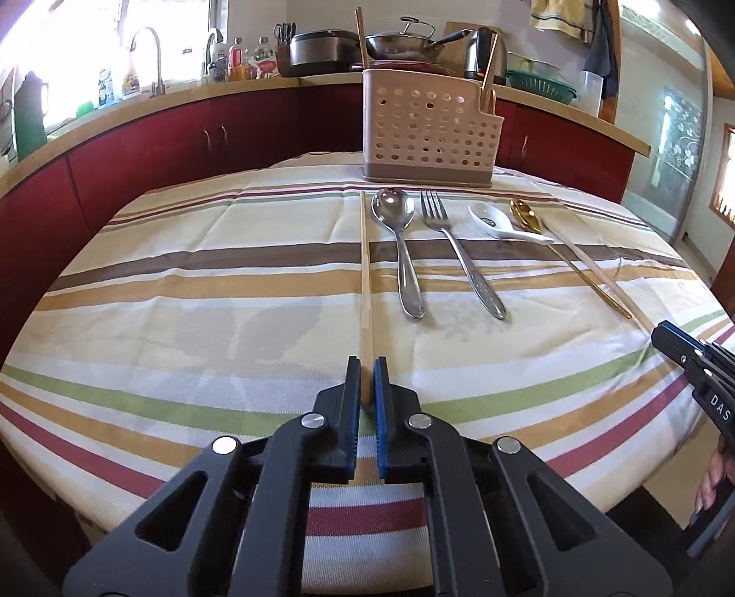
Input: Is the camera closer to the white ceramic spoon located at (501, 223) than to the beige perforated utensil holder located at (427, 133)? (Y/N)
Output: Y
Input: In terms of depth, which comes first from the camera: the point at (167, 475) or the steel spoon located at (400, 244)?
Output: The point at (167, 475)
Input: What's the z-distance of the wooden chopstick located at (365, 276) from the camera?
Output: ~18.4 cm
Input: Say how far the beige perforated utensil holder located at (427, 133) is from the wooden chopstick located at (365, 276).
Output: ~22.5 cm
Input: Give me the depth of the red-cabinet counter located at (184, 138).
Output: ~50.2 cm
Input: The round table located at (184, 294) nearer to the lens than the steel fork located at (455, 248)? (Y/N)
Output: Y
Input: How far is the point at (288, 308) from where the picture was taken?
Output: ~16.2 cm
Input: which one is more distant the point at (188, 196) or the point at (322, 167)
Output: The point at (322, 167)
